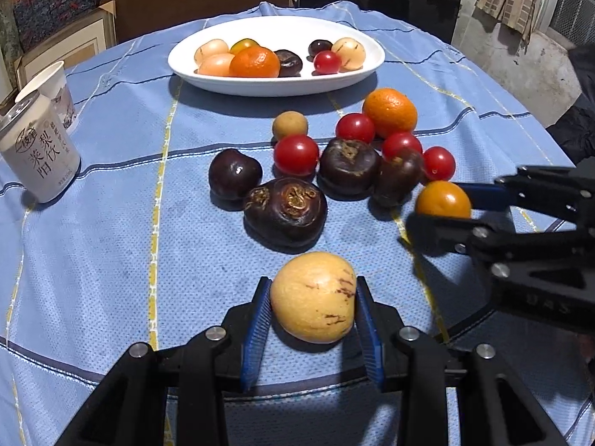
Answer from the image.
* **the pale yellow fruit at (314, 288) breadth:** 0.036 m.
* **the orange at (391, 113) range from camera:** 0.181 m.
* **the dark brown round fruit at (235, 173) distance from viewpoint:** 0.145 m.
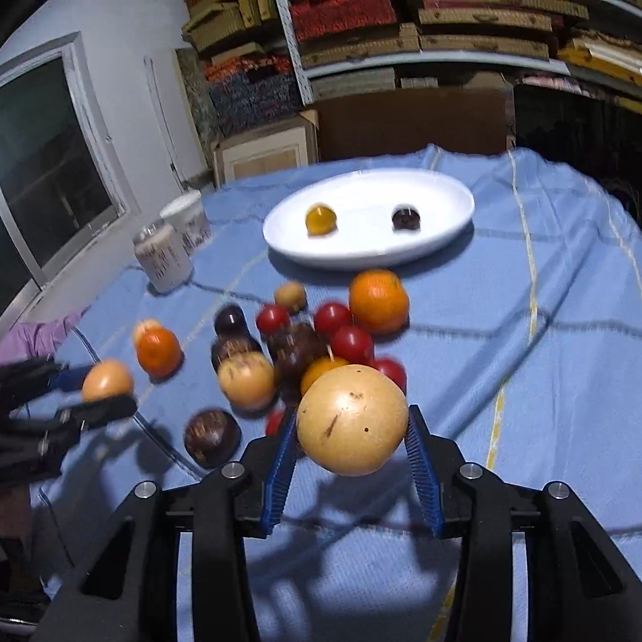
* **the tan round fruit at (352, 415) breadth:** 0.038 m.
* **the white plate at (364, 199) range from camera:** 0.414 m.
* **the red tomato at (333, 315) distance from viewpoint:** 0.230 m.
